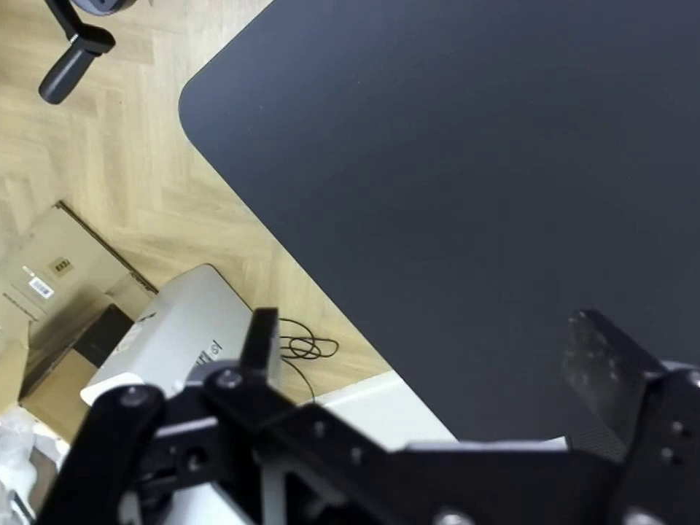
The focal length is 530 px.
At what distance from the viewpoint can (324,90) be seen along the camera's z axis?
583 mm

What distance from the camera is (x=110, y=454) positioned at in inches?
3.52

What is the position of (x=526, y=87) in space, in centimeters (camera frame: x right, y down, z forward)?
(17.5, -17.4, 54.3)

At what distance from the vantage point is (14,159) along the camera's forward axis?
1.736 m

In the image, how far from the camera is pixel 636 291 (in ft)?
2.127

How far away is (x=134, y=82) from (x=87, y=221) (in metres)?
0.589

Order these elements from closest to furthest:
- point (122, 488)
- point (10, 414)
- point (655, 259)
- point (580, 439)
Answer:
point (122, 488), point (655, 259), point (580, 439), point (10, 414)

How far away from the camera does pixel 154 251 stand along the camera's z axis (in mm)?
1860

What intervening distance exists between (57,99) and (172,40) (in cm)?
96.2

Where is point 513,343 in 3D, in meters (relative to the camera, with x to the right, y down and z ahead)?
(0.220, 0.110, 0.731)

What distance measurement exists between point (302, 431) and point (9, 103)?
6.296 feet

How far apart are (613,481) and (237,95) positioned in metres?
0.593

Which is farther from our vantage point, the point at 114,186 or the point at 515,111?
the point at 114,186

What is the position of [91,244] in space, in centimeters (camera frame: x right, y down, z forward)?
(-92.2, -6.4, 186.8)

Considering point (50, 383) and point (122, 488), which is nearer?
point (122, 488)

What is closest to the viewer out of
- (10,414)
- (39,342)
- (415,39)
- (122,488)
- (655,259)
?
(122,488)

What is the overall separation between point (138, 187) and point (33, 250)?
0.581 metres

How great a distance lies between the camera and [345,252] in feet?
2.295

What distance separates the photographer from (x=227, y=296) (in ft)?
6.090

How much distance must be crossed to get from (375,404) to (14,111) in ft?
4.947

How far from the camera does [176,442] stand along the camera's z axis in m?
0.109

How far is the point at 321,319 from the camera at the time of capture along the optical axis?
6.206 feet
